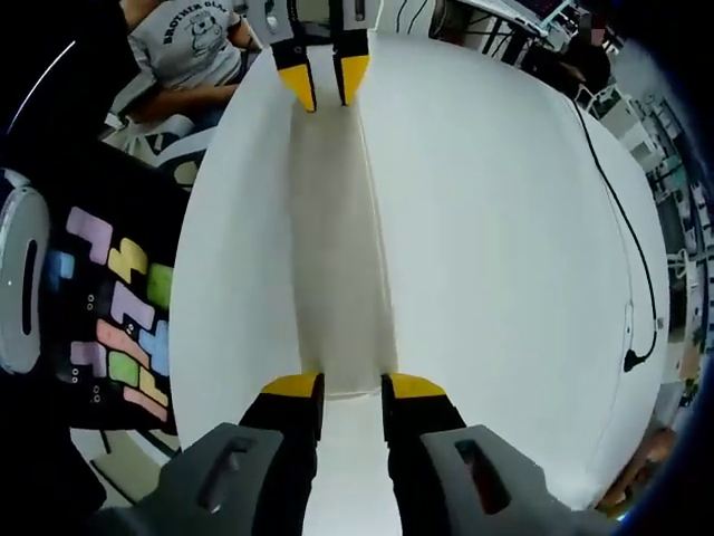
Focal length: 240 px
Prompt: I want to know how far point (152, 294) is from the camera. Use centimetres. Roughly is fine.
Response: 16 centimetres or so.

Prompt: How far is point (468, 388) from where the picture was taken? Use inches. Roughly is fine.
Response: The camera is 6 inches from point (468, 388).

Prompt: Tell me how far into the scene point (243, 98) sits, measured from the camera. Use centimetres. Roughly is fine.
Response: I'd say 20 centimetres.

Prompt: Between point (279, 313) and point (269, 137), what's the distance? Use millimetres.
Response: roughly 158 millimetres

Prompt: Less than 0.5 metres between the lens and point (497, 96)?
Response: yes

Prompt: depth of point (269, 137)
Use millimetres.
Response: Roughly 185 millimetres from the viewpoint.

